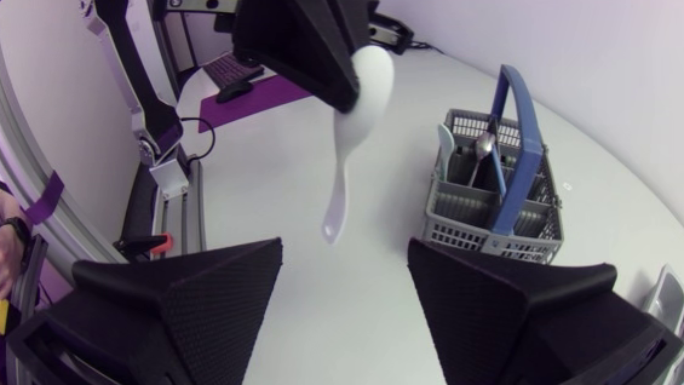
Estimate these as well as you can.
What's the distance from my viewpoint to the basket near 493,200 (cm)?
It's 26.8 centimeters away.
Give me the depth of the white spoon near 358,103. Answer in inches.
Its depth is about 3.7 inches.
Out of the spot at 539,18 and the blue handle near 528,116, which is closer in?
The blue handle near 528,116.
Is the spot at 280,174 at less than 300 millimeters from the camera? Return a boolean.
false
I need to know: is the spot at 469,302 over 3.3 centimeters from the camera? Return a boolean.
true
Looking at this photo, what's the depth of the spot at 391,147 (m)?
Estimated at 0.518 meters.
